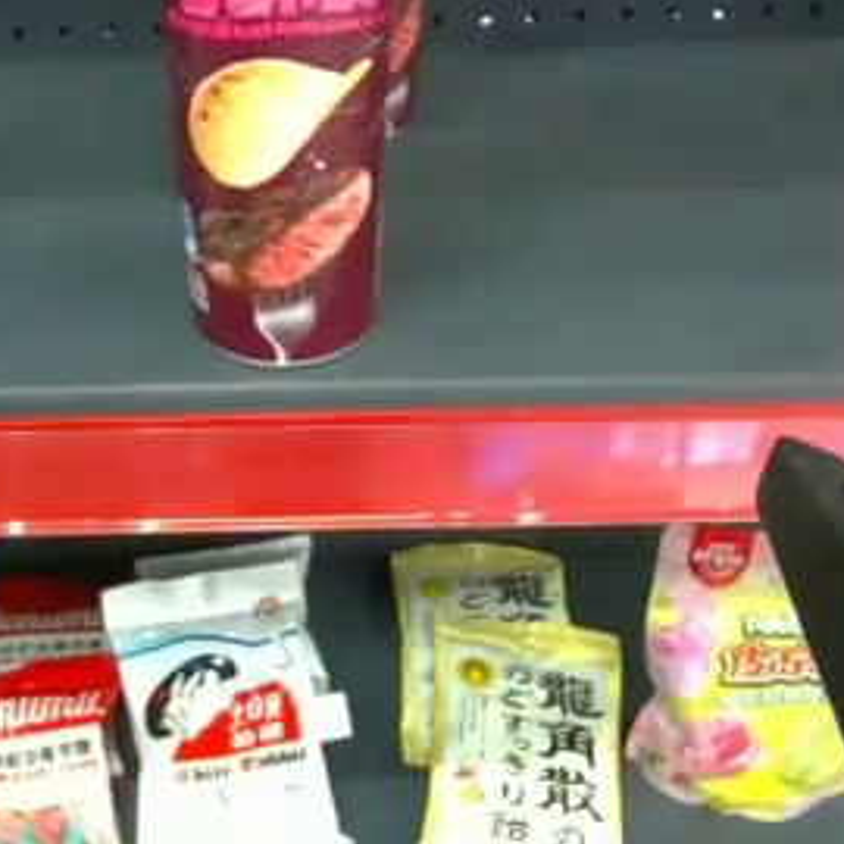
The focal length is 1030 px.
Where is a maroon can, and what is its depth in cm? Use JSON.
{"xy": [273, 7], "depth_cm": 26.3}
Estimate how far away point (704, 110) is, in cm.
48.0
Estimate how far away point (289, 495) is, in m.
0.338
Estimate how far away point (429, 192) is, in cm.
42.7
